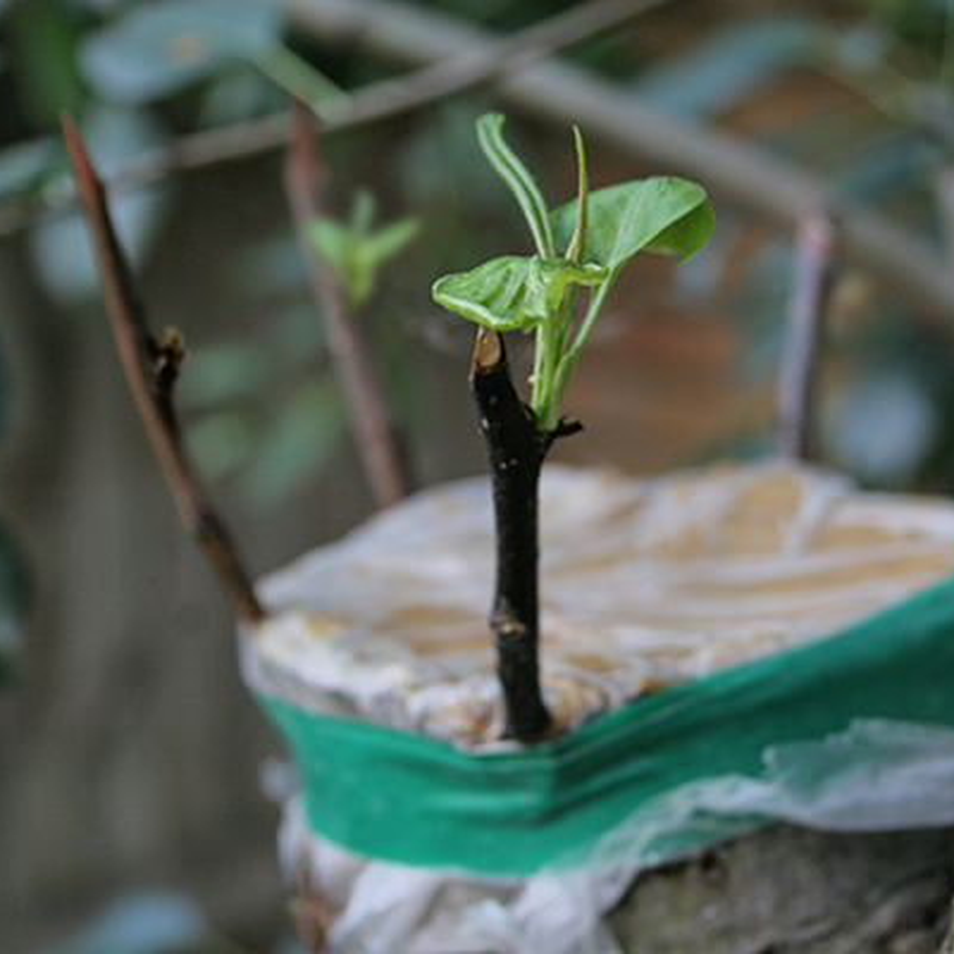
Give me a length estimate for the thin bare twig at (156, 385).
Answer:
Approx. 92 mm.
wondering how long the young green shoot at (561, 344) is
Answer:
Approx. 79 mm.
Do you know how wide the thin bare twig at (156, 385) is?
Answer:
Approx. 8 mm.
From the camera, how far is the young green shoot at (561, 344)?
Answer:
Approx. 224 mm.
